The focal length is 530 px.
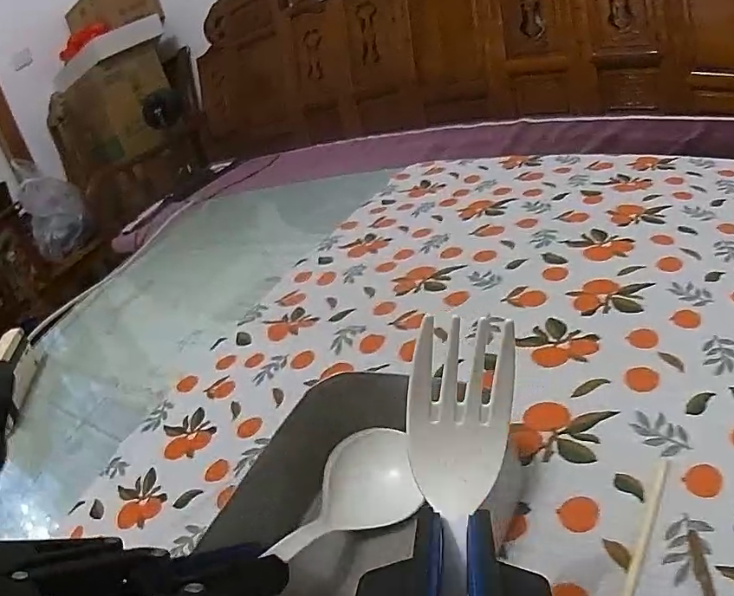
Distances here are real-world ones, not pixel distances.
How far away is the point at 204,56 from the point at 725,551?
7.093 ft

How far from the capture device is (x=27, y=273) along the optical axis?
4.611 ft

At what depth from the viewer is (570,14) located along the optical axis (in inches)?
43.20

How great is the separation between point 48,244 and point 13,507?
5.061ft

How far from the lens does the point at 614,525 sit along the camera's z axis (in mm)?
218

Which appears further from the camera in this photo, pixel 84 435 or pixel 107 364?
pixel 107 364

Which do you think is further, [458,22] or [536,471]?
[458,22]

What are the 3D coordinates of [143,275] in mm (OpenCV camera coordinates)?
(-368, -49, 828)

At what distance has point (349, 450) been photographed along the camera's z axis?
288 mm

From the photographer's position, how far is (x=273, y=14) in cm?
162.2

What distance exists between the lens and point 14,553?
0.165 m

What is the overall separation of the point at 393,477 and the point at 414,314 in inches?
7.30

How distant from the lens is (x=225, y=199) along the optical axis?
1.019m

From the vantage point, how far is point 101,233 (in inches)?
71.01

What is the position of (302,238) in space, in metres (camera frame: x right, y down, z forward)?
(-0.083, -0.076, 0.677)

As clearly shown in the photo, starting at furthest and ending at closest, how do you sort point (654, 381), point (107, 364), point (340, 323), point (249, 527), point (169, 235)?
point (169, 235) > point (107, 364) > point (340, 323) > point (654, 381) > point (249, 527)

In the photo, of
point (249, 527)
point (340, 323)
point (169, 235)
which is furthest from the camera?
point (169, 235)

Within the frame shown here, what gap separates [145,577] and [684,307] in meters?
0.364

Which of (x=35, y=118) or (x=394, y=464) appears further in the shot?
(x=35, y=118)

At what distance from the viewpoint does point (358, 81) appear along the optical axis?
1.526 meters

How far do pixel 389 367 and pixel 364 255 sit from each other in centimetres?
20.1

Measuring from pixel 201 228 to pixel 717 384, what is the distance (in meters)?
0.841

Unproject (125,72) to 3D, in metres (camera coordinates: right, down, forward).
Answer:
(-0.946, -0.895, 1.784)
